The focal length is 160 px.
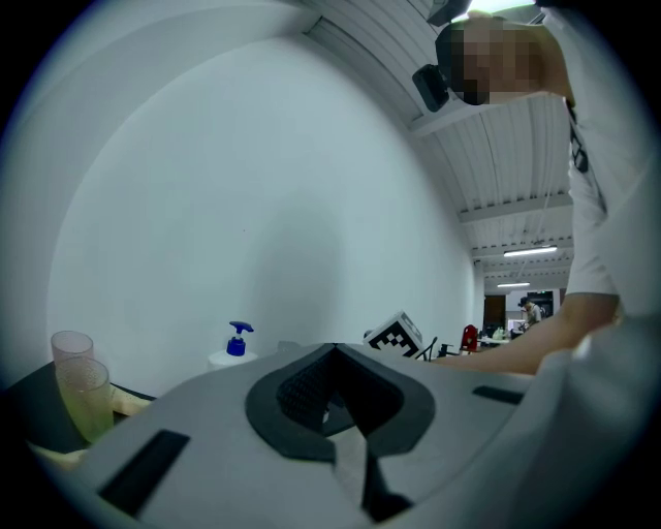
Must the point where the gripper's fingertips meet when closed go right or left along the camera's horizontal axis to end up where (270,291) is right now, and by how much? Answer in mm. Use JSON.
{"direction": "left", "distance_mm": 146}

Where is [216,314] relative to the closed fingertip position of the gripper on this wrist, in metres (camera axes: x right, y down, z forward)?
(-0.235, 0.043, 0.146)

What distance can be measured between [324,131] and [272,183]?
1.069 ft

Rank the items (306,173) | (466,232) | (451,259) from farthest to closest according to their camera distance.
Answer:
(466,232), (451,259), (306,173)

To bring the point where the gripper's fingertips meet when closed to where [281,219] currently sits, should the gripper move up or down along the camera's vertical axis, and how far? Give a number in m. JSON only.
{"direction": "up", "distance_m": 0.163}

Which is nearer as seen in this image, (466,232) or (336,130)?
(336,130)

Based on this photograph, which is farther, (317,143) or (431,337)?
(431,337)

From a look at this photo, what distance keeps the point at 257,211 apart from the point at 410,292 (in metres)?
0.727

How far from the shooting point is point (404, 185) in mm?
794

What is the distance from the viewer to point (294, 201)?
37.6 cm

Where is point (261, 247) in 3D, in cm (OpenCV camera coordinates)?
(-15.5, -3.9, 32.2)

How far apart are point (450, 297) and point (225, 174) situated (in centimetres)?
177.4

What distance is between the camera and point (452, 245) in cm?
148.4

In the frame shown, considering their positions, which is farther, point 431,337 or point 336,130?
point 431,337

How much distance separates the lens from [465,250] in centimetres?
218.8

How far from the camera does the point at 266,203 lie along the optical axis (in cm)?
33.3

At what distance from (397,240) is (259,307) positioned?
0.610m

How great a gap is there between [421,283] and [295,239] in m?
0.763

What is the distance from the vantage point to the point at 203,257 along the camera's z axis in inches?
9.80

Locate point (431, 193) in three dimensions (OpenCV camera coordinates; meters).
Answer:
(0.851, -0.618, 1.137)

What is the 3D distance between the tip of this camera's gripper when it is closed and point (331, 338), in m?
0.340

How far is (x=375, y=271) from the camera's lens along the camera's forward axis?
549mm

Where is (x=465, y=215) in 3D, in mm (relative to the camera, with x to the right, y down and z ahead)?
(2189, -824, 2034)

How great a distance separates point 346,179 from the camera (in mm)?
499

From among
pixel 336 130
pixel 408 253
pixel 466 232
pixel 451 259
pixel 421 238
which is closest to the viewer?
pixel 336 130

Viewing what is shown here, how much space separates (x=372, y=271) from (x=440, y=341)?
108.8cm

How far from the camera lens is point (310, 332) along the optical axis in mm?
377
